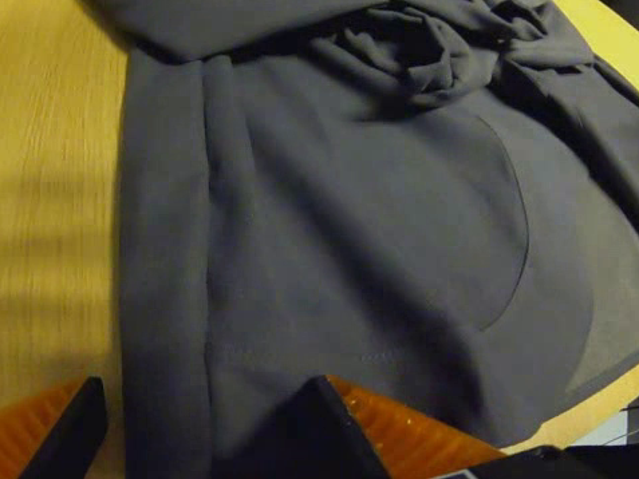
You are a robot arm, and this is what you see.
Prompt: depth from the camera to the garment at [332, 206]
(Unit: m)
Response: 0.195 metres

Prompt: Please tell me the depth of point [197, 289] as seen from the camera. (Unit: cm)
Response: 16.1 centimetres

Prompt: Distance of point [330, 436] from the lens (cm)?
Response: 12.1 centimetres

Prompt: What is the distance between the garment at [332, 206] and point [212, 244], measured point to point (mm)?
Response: 58 millimetres

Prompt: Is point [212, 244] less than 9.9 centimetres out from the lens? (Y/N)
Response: N

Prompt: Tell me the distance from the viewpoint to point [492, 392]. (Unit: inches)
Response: 6.3 inches

